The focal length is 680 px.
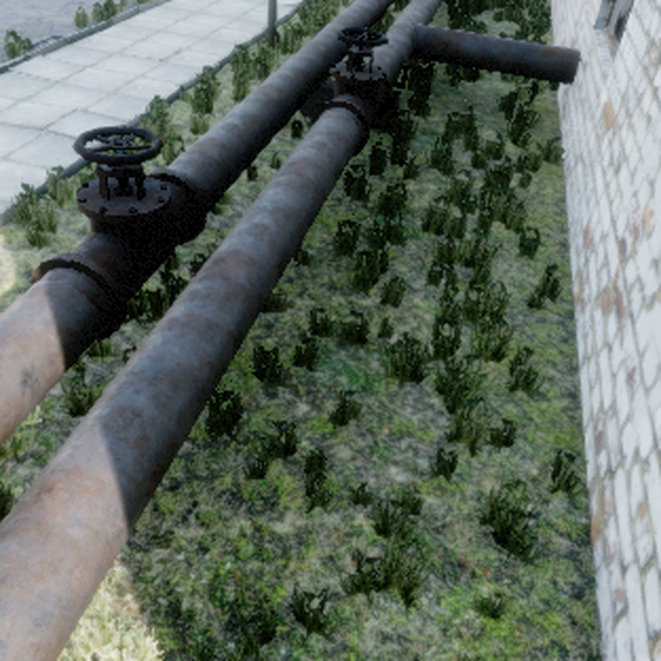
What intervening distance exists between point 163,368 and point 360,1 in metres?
11.2

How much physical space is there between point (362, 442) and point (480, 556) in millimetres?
1322

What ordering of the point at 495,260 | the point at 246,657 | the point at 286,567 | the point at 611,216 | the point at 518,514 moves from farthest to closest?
the point at 495,260 > the point at 611,216 > the point at 518,514 > the point at 286,567 > the point at 246,657

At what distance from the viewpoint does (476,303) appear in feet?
23.0

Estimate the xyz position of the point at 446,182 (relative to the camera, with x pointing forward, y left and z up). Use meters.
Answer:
(9.87, -1.72, 2.18)

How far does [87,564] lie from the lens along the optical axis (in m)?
3.32

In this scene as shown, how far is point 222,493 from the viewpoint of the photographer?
201 inches

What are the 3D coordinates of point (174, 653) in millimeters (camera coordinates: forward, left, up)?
(4147, 943, -1956)

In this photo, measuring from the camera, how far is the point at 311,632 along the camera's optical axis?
4325mm

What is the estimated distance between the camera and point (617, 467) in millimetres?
4847

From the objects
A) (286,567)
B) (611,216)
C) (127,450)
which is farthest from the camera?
(611,216)

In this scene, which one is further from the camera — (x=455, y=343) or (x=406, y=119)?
(x=406, y=119)

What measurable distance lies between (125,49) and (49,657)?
12.8 metres

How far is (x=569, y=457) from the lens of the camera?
526cm

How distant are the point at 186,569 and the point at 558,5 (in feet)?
61.8

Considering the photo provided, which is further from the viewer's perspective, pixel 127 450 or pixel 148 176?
pixel 148 176

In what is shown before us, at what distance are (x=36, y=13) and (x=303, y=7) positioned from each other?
653 centimetres

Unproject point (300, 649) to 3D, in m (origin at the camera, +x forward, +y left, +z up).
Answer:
(4.23, 0.18, -1.98)

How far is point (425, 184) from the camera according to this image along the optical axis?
32.0 feet

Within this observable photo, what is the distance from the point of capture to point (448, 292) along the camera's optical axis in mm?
6949

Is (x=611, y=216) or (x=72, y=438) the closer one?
(x=72, y=438)

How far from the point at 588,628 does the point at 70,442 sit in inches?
138

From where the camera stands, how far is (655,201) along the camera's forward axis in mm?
5340
